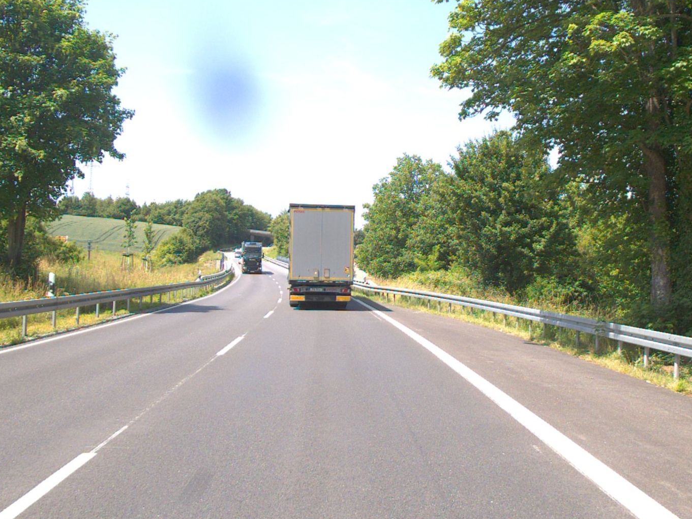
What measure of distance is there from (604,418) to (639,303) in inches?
372

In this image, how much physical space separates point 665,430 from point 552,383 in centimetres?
324

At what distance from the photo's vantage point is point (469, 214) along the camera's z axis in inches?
1509

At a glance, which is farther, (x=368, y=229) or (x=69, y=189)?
(x=368, y=229)

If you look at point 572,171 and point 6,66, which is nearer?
point 572,171

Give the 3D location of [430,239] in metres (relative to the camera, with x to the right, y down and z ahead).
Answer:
(7.80, -1.72, 75.15)

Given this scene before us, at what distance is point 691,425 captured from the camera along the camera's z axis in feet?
28.0

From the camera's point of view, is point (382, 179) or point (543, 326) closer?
point (543, 326)

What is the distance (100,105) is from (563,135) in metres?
20.6

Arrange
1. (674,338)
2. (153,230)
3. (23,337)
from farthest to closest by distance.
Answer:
(153,230), (23,337), (674,338)

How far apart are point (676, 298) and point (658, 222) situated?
1554 mm

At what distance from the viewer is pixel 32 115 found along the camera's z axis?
26.8 m

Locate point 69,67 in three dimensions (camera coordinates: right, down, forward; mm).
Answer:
(-9345, -6190, 28312)

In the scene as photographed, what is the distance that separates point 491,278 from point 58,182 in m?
19.1

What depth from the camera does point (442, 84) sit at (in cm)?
2041

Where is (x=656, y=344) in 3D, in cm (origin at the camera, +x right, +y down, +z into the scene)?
(659, 171, 1717)

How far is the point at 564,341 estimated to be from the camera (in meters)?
19.4

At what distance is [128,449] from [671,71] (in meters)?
12.8

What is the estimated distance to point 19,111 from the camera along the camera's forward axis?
27.3m

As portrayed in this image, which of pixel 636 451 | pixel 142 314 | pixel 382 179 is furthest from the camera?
pixel 382 179

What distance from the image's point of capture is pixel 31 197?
29635 millimetres

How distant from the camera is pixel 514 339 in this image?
1915 centimetres

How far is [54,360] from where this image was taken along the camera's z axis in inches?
503
